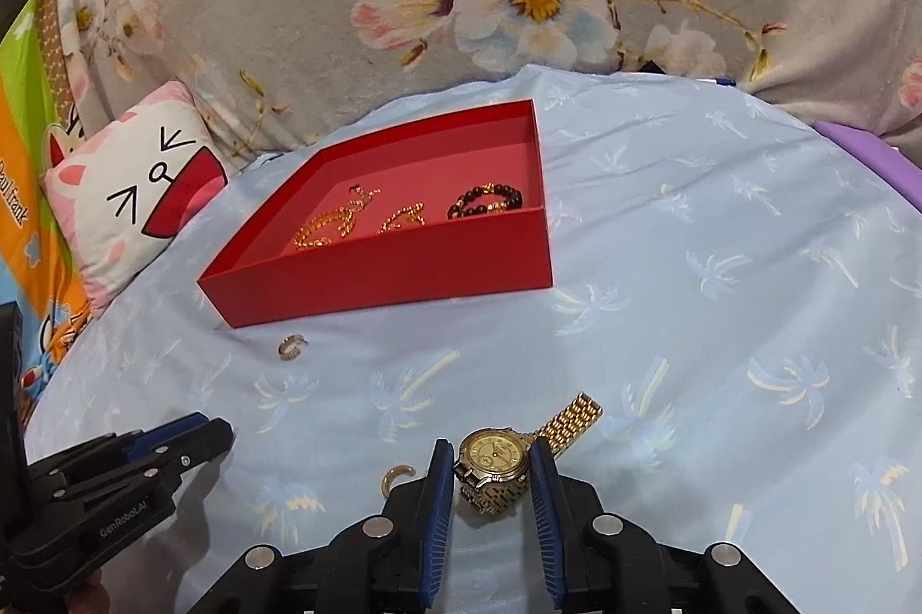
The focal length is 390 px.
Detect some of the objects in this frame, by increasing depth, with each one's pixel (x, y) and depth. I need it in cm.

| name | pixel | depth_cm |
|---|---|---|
| red box | [403, 247] | 19.4 |
| gold hoop earring | [289, 349] | 22.1 |
| black beaded bracelet | [512, 198] | 27.3 |
| gold hoop earring | [412, 214] | 30.0 |
| gold bracelet | [346, 215] | 32.5 |

